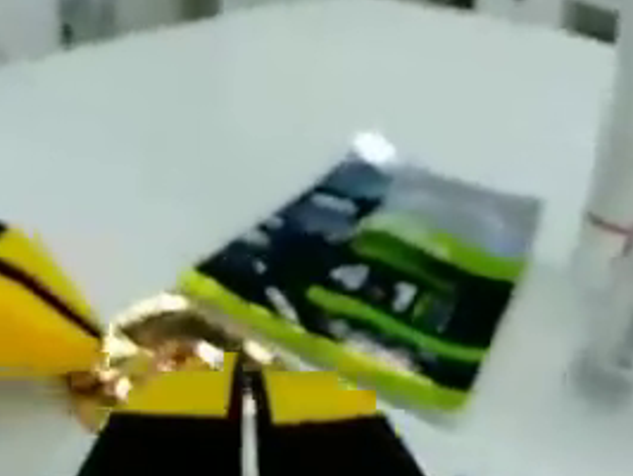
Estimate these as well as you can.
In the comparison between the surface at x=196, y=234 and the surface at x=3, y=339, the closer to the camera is the surface at x=3, y=339.
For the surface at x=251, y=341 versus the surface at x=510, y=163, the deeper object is the surface at x=510, y=163.
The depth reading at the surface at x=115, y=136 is 31.0 centimeters.
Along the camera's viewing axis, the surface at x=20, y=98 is 36.2 centimeters out.
